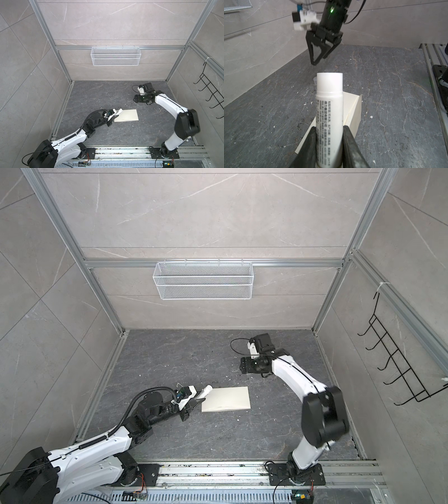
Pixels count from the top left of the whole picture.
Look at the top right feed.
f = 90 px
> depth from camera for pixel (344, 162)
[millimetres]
About 78 millimetres.
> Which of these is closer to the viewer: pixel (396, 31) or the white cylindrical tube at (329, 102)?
The white cylindrical tube at (329, 102) is closer.
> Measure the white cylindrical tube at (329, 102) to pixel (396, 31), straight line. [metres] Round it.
Approximately 0.67 metres.
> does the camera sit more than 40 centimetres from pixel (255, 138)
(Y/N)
N
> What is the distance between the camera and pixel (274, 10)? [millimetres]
Maybe 486 millimetres.
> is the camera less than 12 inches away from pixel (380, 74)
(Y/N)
N
